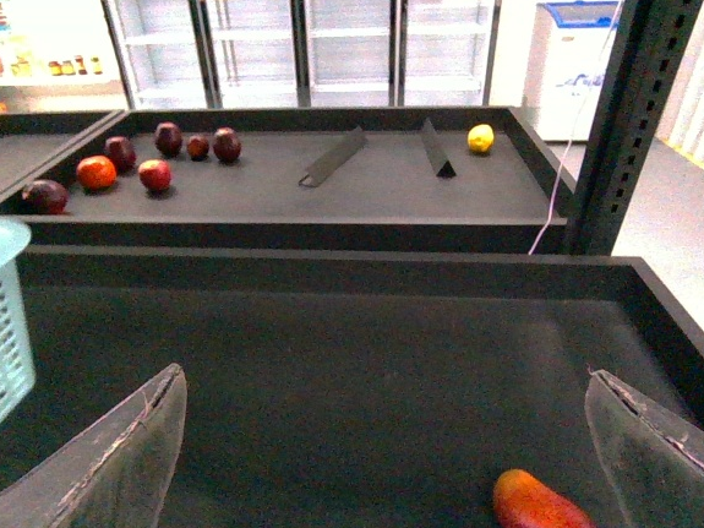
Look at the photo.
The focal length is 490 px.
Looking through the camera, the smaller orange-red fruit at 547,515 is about 44.6 centimeters away.
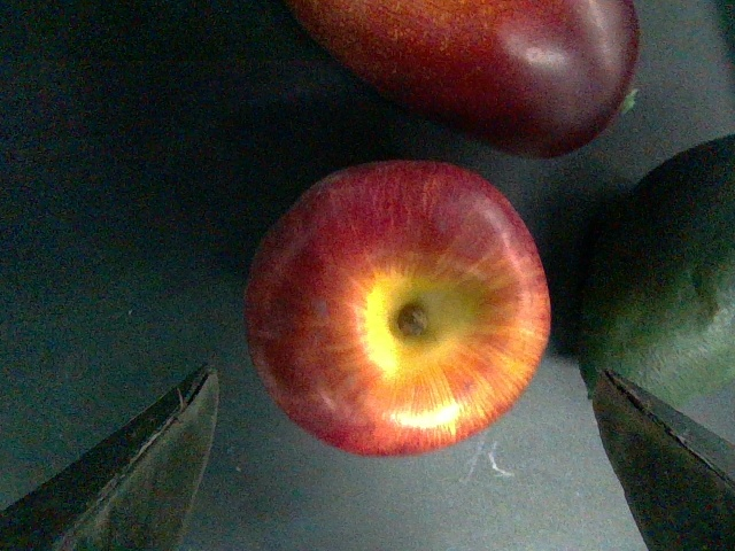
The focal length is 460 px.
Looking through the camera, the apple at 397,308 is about 10.3 centimeters away.
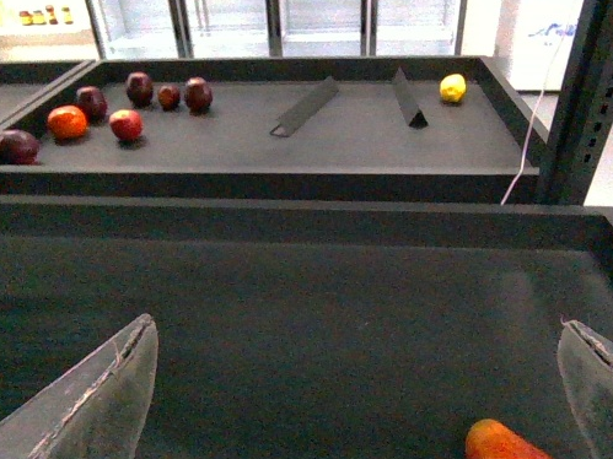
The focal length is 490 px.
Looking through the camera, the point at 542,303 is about 68.6 centimeters away.
